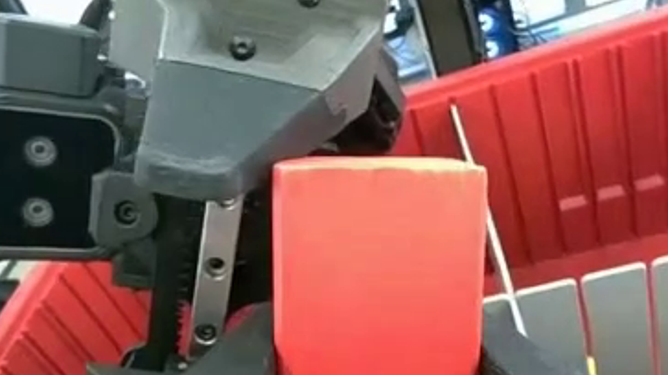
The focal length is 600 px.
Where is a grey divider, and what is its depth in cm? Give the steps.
Pixel: (613, 287)
Endpoints: (592, 341), (649, 336)
Span in pixels = √((649 − 592)² + (341 − 336)²) = 57 px
True span ≈ 2.8 cm
Distance = focal length × true span / span in pixels = 600 × 2.8 / 57 = 29.5 cm
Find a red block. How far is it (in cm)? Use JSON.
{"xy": [378, 217], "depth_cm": 8.6}
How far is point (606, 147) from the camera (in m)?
0.485
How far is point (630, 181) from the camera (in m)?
0.499
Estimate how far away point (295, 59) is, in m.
0.123
